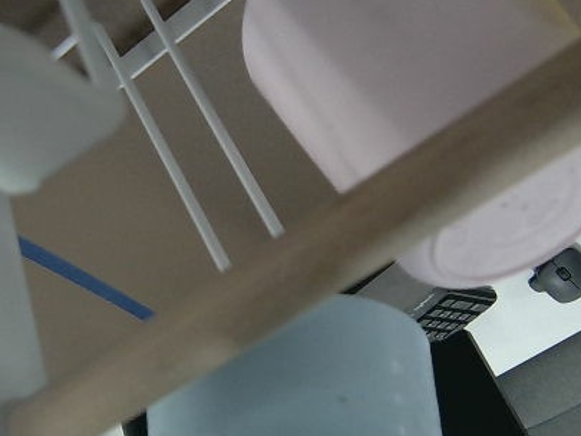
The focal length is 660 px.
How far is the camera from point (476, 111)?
100 millimetres

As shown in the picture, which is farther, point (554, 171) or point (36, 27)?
point (36, 27)

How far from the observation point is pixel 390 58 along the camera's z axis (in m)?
0.146

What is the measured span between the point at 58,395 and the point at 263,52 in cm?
10.8

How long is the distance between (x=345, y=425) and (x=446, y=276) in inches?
1.87

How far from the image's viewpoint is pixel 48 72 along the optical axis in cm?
7.9

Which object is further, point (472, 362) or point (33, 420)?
point (472, 362)

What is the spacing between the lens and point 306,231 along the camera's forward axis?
10.4 cm

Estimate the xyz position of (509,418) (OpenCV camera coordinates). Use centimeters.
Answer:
(15.4, 14.1, 46.6)

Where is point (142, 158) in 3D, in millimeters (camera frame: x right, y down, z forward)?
(-69, -28, 307)

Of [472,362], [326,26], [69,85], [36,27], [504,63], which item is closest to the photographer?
[69,85]

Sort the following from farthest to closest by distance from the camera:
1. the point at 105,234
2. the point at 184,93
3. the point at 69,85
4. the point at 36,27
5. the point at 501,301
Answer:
1. the point at 501,301
2. the point at 105,234
3. the point at 184,93
4. the point at 36,27
5. the point at 69,85

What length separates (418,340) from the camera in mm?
145

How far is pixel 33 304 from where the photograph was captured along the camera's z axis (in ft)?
1.164

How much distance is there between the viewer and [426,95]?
0.140 m

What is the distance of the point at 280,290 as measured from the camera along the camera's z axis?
10.5 cm

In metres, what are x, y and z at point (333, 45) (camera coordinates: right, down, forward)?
(0.010, -0.040, 0.157)

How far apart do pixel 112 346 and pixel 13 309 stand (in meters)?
0.038

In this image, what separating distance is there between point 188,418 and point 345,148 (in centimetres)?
7.3

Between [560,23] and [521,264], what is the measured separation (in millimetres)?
55

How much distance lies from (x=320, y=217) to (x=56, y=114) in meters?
0.042

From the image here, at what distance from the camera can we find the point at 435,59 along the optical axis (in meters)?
0.140

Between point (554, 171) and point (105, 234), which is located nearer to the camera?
point (554, 171)
